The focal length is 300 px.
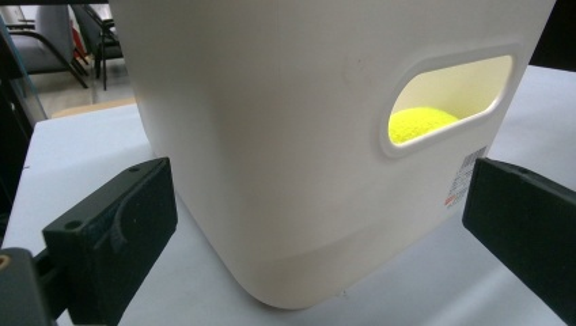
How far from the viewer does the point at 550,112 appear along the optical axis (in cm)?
38.2

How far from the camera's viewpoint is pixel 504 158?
28.1 cm

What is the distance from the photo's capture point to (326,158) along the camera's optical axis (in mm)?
104

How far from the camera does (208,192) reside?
139 mm

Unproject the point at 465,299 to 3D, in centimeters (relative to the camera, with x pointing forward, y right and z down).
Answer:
(15.4, 9.4, 7.2)

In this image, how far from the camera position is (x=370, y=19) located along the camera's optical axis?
8.6 cm

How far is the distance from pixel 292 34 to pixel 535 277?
0.086m

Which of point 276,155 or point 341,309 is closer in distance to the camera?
point 276,155

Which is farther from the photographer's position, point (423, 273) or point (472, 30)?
point (423, 273)

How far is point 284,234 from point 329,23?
0.257ft

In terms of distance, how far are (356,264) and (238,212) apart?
7.6cm

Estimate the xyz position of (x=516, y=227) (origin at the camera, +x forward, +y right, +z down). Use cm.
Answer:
(7.5, 5.9, 1.7)

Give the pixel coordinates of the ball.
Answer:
[420,122]

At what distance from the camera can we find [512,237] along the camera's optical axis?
0.249 feet

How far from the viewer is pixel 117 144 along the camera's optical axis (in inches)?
12.58

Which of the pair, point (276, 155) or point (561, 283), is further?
point (276, 155)

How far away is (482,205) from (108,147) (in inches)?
13.36

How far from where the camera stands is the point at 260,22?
3.01 inches
